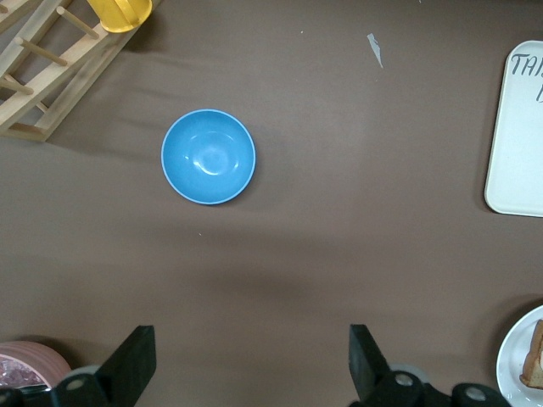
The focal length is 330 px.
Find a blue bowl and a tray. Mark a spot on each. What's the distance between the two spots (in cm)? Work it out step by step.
Blue bowl: pixel (208, 157), depth ≈ 50.3 cm
Tray: pixel (517, 127), depth ≈ 51.2 cm
Gap across the image ≈ 48.7 cm
Depth gap = 51.2 − 50.3 = 0.9 cm
Total distance = √(gap across the image² + depth gap²) = √(48.7² + 0.9²) = 48.7 cm
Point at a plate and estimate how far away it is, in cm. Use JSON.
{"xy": [512, 365], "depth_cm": 55.0}
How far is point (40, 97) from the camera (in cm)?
43.1
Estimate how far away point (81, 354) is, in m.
0.552
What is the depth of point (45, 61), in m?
0.498
